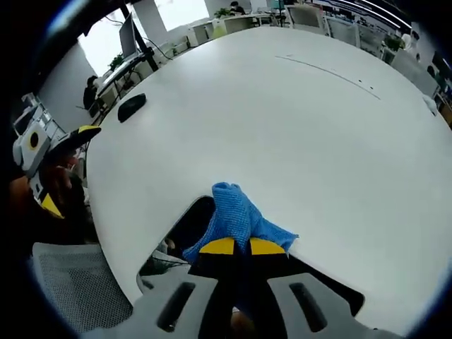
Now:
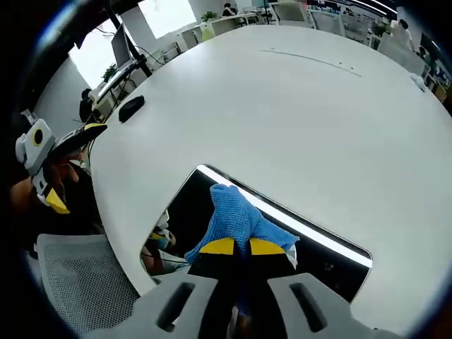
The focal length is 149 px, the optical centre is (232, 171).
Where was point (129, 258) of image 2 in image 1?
[123, 270]
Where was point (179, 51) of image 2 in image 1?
[189, 46]
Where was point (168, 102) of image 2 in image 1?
[170, 105]
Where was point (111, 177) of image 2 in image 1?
[106, 181]
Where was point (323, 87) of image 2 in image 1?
[337, 105]
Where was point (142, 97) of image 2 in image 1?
[143, 95]
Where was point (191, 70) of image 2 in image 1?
[197, 70]
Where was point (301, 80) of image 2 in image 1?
[315, 94]
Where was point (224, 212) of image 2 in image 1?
moved
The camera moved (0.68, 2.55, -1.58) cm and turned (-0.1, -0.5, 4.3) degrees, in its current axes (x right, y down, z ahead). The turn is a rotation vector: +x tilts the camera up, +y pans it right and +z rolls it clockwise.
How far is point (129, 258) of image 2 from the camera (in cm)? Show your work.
In image 1: (123, 270)
Lens distortion: too large to triangulate
Depth by eye ~ 14.9 cm
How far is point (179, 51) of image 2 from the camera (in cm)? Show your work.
In image 1: (189, 46)
Lens distortion: too large to triangulate
Depth by eye ~ 305.6 cm
